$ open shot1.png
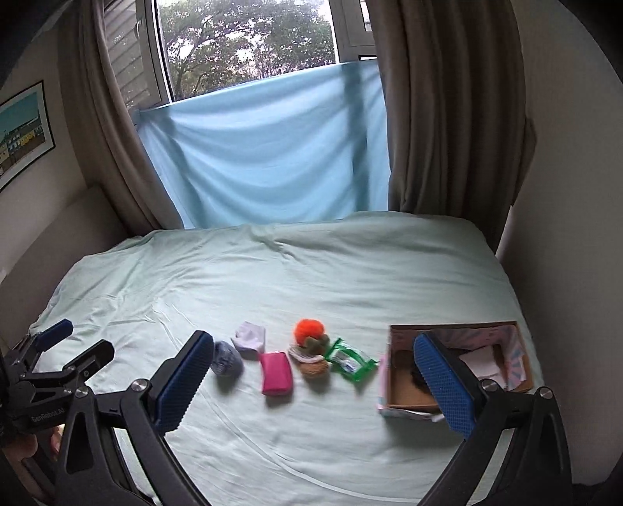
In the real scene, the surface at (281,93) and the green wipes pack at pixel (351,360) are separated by 98.8 centimeters, point to point.
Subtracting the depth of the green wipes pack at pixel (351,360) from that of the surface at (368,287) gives 16.8 centimeters.
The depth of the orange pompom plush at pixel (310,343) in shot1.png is 51.3 centimeters.
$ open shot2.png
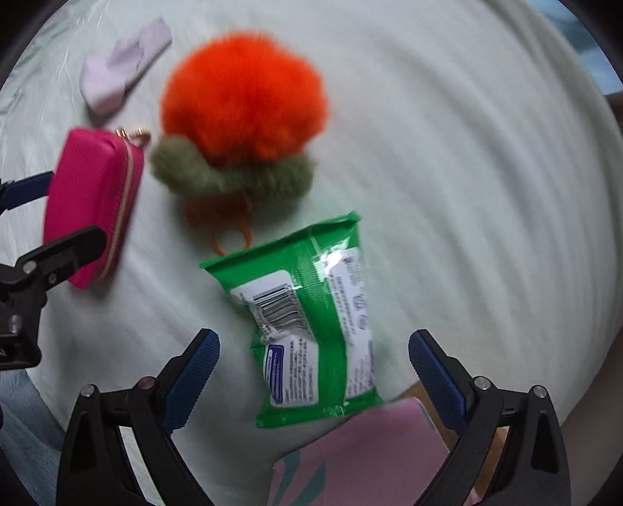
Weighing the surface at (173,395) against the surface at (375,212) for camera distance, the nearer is the surface at (173,395).
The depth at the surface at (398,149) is 10.4 centimeters.
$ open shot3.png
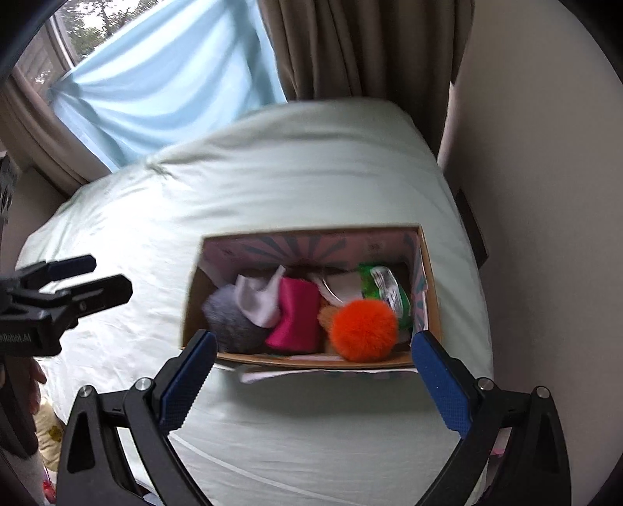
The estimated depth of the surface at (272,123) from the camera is 54.7 centimeters.
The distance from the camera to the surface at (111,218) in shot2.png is 8.9 centimeters.
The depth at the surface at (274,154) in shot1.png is 98.6 centimeters.
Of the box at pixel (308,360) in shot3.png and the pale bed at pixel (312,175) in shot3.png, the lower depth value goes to the box.
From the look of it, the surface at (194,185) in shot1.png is 113.9 centimeters from the camera.
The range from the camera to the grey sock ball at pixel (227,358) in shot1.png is 49.5 centimeters.
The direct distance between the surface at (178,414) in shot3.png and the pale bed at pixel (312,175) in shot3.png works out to 48.0 centimeters.
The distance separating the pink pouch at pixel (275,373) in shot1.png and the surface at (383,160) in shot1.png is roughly 92.1 centimeters.
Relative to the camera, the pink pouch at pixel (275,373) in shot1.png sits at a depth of 48.2 centimeters.
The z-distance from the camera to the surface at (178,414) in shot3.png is 6.8 centimeters.
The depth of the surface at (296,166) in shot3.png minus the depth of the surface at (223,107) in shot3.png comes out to -29.6 centimeters.
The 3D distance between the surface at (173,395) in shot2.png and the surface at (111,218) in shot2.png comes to 9.2 centimeters.
